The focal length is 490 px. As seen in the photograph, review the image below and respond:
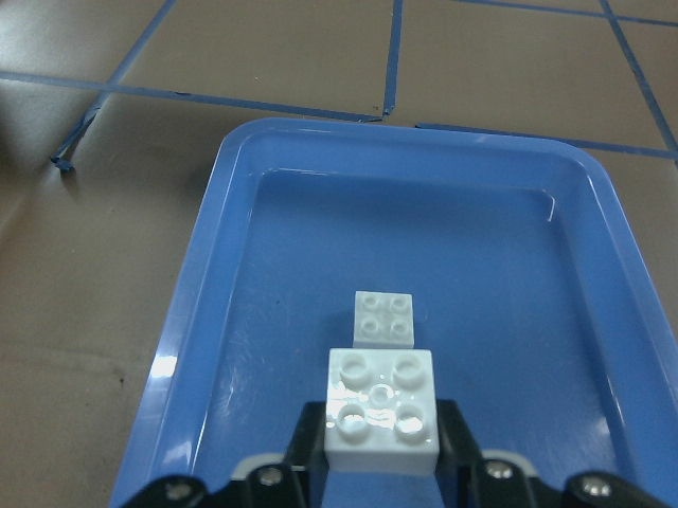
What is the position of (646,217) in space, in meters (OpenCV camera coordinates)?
(0.221, -0.024, 0.359)

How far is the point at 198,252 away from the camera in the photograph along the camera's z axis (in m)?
0.278

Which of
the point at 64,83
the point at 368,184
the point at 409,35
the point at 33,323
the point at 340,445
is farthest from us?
the point at 409,35

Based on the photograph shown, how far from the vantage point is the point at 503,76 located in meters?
0.468

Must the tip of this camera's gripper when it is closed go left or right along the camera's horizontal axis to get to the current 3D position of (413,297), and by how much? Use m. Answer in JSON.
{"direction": "right", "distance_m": 0.031}

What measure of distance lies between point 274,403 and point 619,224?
0.775 feet

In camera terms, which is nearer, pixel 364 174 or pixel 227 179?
pixel 227 179

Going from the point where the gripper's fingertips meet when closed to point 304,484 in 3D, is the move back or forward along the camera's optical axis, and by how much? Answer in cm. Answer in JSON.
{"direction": "back", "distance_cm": 4.6}

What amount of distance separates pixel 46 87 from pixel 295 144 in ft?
0.781

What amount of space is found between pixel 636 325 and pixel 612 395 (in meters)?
0.040

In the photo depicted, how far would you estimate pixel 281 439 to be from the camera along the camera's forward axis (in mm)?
243

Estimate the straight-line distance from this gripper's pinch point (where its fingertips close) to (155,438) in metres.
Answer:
0.112

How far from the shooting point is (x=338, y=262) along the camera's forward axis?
1.031ft

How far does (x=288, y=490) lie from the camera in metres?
0.106

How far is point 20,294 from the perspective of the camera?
290mm

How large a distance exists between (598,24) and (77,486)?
632 millimetres

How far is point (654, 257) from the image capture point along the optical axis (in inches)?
13.17

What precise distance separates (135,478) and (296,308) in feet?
0.401

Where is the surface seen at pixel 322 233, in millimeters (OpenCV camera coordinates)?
(-15, -12, 329)

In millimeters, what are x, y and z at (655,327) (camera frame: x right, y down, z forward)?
(166, 41, 261)

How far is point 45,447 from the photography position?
237mm

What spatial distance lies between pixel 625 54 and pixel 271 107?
37.3 centimetres

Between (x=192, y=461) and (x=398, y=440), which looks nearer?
(x=398, y=440)

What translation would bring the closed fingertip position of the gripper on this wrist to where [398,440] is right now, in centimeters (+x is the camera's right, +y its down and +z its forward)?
(0.4, -0.8, -2.5)

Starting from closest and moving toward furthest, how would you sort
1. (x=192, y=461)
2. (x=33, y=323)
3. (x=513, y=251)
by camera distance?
(x=192, y=461) < (x=33, y=323) < (x=513, y=251)

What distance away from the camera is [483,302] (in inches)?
11.86

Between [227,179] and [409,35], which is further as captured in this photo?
[409,35]
